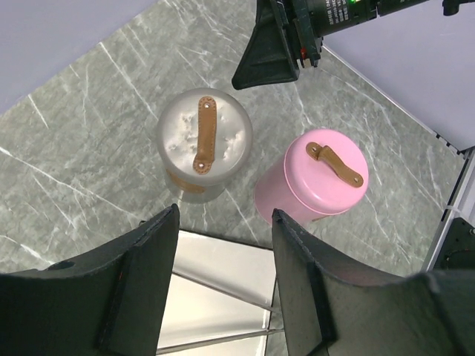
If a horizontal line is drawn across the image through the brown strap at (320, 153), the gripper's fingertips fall below it.
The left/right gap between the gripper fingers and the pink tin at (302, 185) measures 8 cm right.
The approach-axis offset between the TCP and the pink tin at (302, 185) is 13 cm.
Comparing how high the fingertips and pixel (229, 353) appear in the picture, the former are higher.
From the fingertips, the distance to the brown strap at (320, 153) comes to 22 cm.
